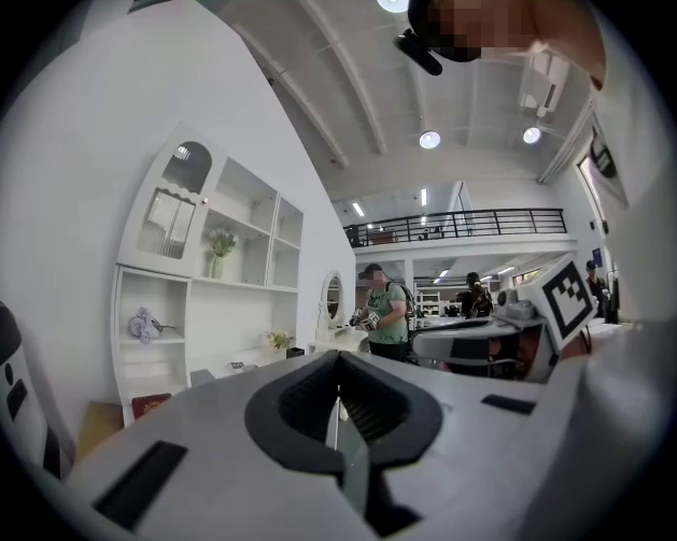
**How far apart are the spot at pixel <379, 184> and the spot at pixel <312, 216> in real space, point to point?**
around 4.25 meters

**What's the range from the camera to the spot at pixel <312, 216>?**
around 1.82 meters

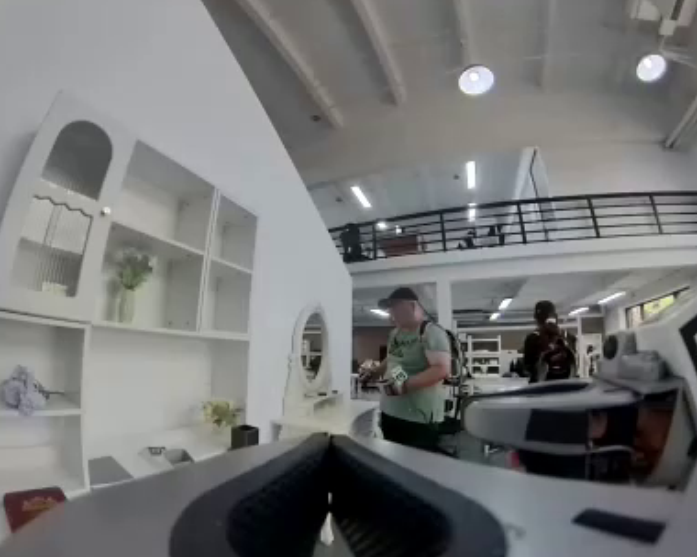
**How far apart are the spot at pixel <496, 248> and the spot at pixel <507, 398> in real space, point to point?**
around 4.77 meters

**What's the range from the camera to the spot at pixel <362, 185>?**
around 6.06 meters

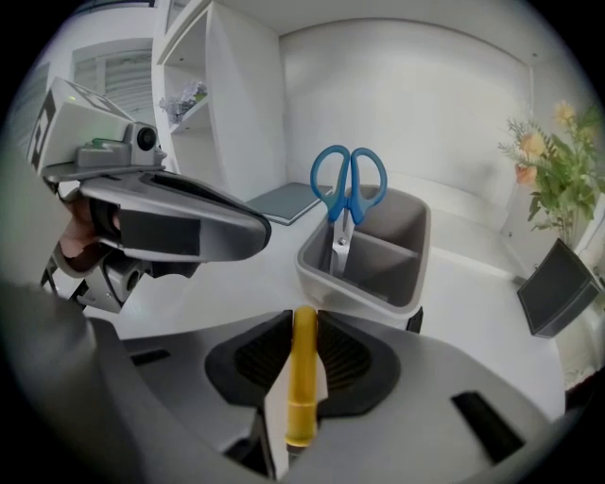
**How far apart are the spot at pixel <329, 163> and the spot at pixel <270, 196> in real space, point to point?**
around 0.20 meters

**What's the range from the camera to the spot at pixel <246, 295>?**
around 0.15 meters

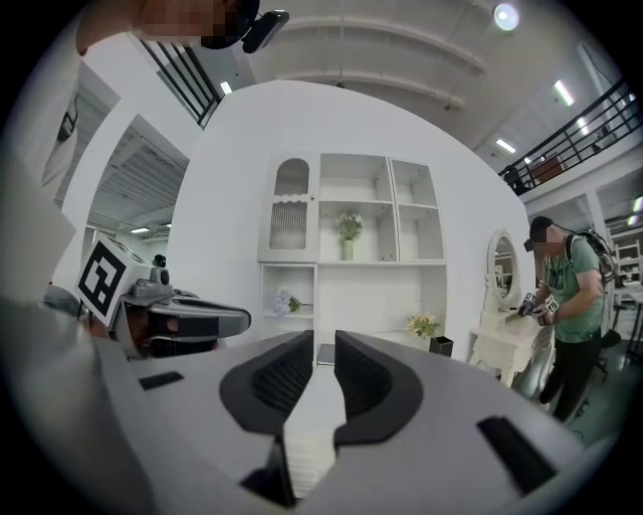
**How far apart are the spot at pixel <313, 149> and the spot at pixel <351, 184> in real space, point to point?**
around 0.44 meters

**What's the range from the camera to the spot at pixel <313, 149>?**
around 1.06 meters

